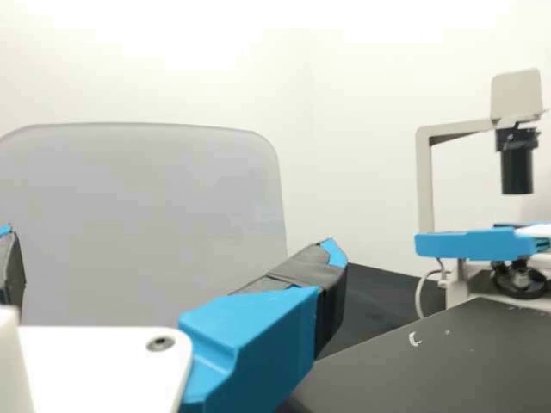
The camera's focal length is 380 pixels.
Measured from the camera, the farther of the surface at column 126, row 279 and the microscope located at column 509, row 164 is the microscope located at column 509, row 164.
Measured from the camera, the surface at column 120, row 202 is 11.6 inches away.
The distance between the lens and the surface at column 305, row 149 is 50.2 inches.
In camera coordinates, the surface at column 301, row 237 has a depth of 50.8 inches.
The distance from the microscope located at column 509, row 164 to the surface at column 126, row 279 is 22.4 inches.
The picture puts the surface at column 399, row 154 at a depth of 41.4 inches.
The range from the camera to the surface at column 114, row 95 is 36.1 inches.
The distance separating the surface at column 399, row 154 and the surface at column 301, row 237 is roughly 16.6 inches.
